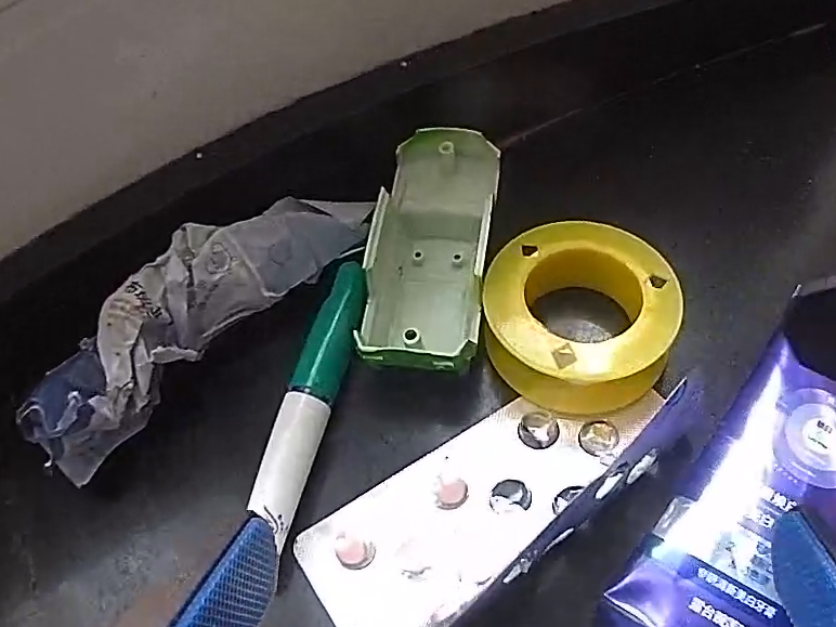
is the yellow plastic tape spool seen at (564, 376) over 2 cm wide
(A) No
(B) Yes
(B)
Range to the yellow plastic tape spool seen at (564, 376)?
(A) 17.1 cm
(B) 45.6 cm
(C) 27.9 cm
(A)
